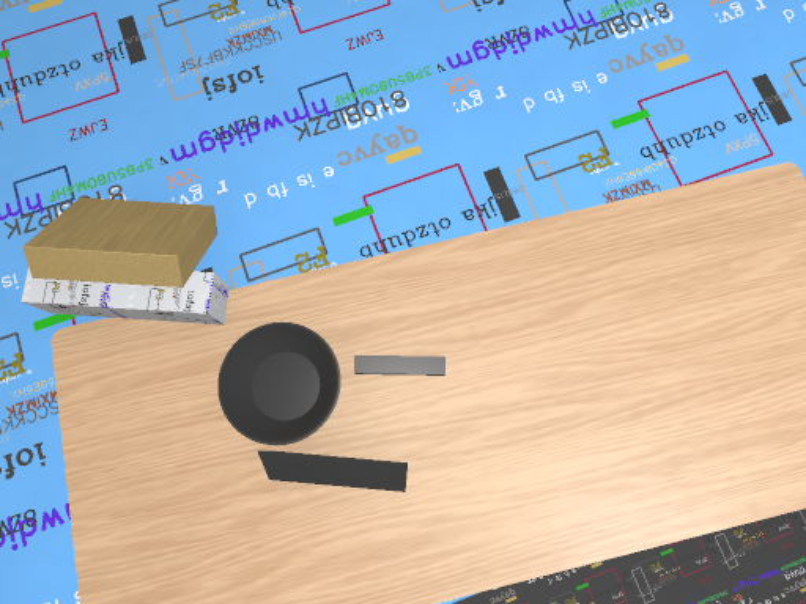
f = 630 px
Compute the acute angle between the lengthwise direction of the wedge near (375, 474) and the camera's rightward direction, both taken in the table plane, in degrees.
5
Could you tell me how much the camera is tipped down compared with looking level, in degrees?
77
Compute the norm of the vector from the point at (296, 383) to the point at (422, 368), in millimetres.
97
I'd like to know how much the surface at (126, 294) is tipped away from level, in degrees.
0
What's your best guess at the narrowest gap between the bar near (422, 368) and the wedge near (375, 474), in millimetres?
63
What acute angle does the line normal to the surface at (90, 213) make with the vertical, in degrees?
43
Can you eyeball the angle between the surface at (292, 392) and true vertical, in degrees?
90
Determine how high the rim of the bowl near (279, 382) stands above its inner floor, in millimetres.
25
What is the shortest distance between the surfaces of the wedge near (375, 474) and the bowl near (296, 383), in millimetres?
4
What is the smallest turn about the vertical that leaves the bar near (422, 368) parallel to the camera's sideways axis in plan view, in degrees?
1
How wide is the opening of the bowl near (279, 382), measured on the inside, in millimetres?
86
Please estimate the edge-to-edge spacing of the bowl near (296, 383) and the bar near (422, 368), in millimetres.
17
